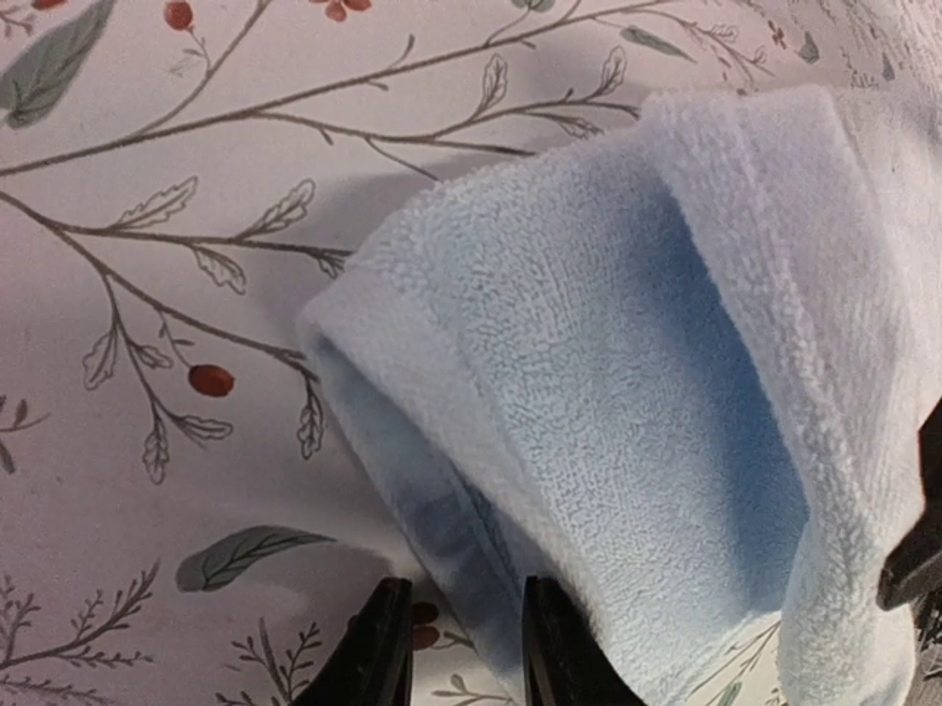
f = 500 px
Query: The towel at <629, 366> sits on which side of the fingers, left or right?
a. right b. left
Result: a
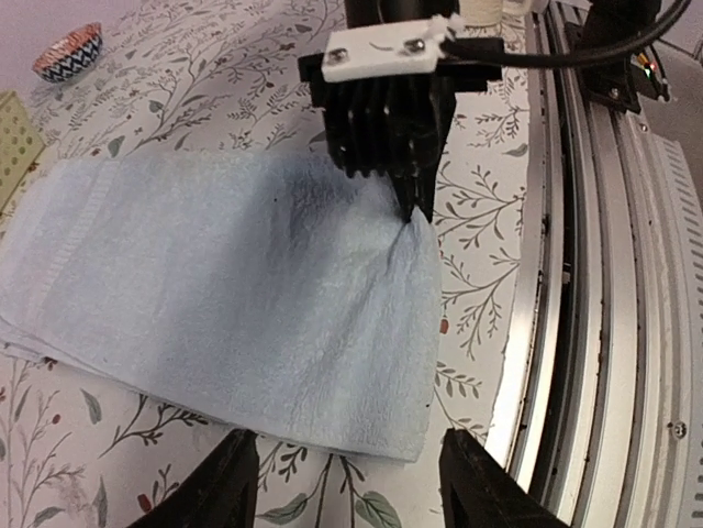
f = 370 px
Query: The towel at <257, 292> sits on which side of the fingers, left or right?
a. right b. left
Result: b
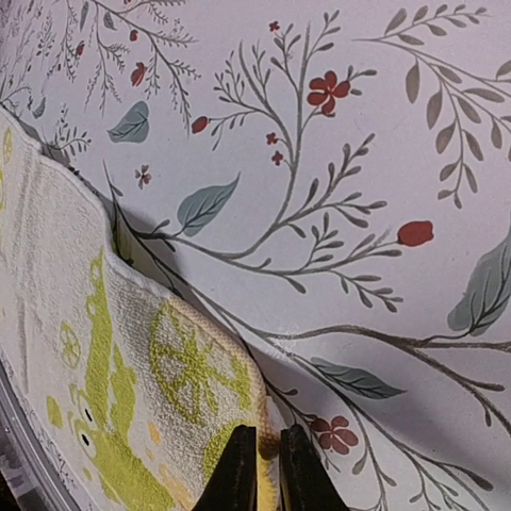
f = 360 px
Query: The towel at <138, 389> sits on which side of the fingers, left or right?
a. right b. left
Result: b
